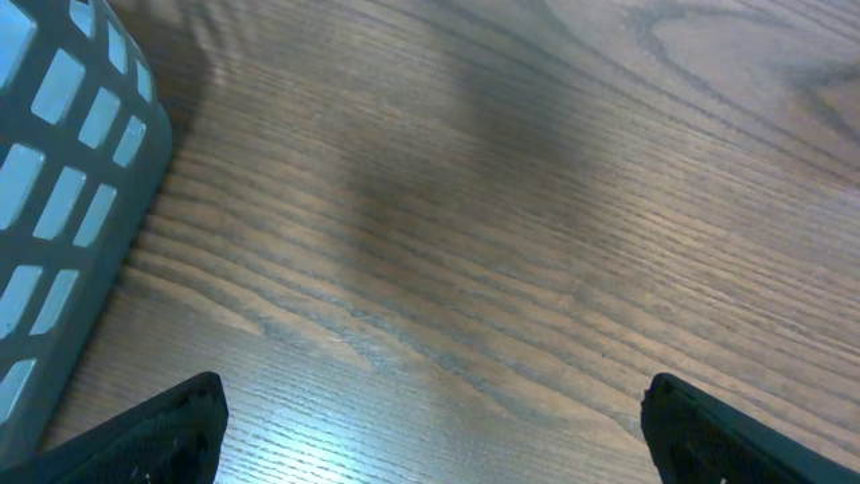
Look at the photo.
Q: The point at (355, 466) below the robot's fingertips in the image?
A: yes
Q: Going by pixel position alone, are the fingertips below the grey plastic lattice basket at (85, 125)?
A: yes
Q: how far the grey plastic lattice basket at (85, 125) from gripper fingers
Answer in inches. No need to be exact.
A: 6 inches
